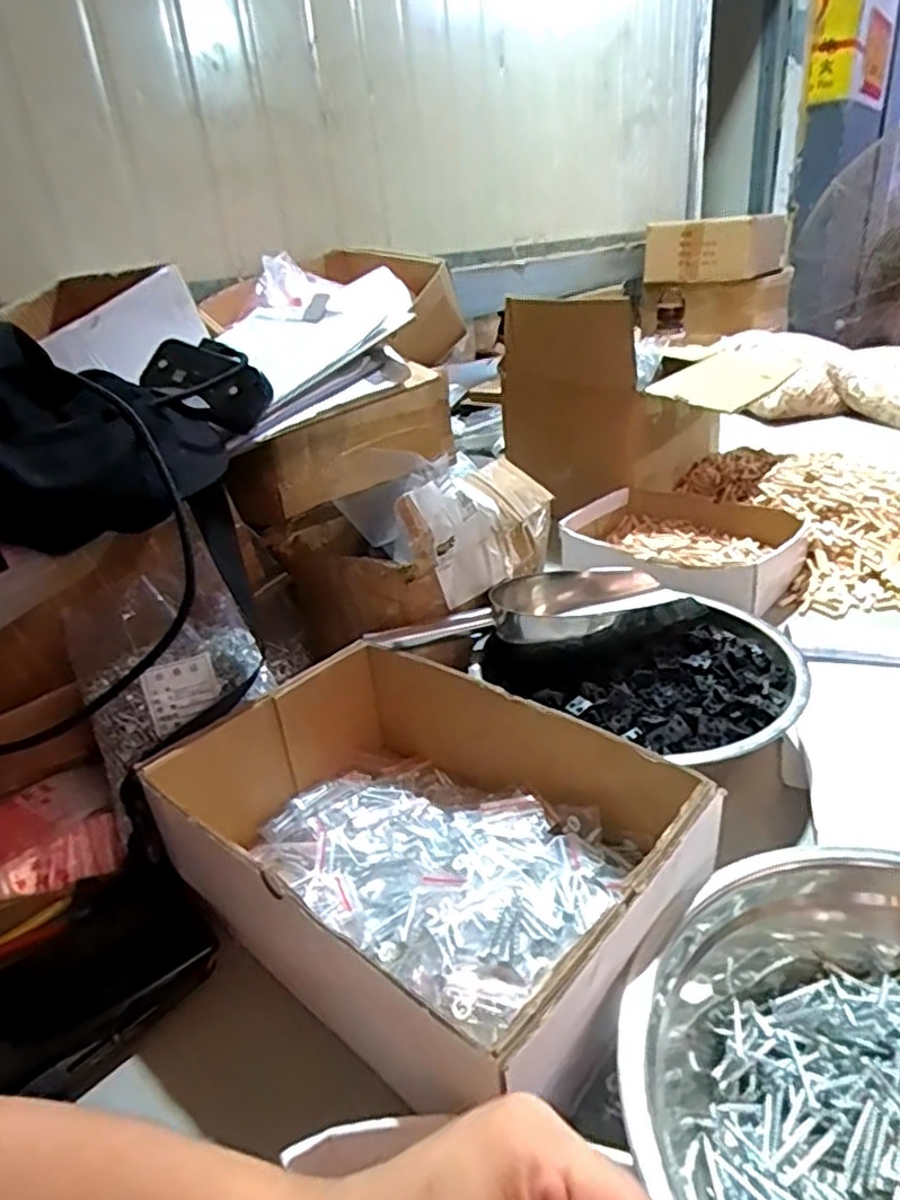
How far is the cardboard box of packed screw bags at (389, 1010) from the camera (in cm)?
43.6
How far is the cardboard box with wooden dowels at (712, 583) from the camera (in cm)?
81.7
